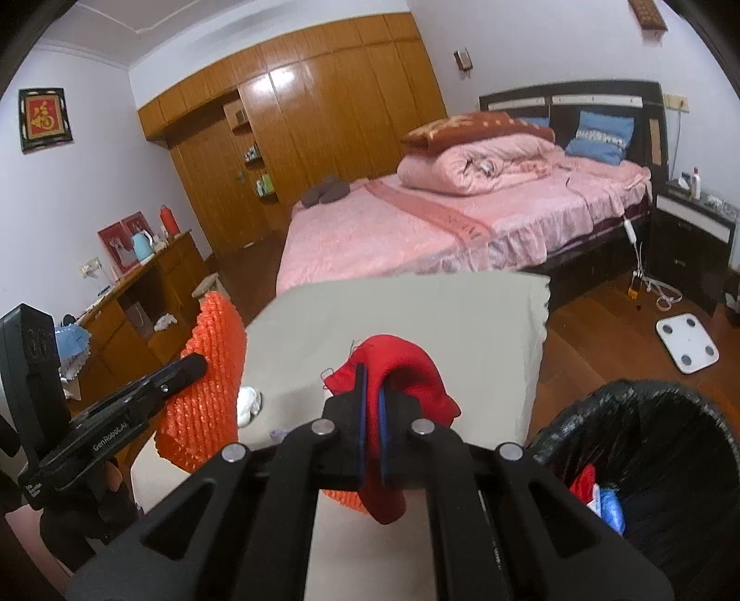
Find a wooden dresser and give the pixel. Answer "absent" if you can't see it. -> <138, 295>
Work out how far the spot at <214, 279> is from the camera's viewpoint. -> Looks like 2.03 metres.
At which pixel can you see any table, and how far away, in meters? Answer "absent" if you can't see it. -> <462, 315>, 0.43 metres
